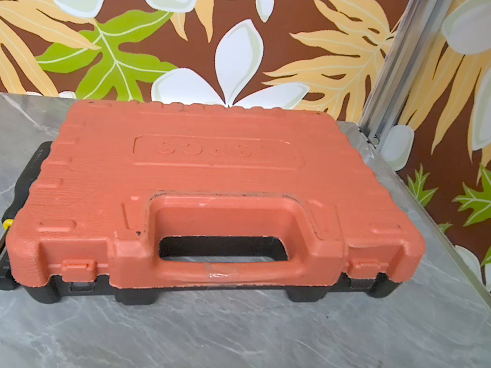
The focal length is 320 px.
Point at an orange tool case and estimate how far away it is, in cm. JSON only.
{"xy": [162, 181], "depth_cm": 23.0}
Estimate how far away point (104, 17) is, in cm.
40.7
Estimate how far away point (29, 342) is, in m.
0.198
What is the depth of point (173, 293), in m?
0.232
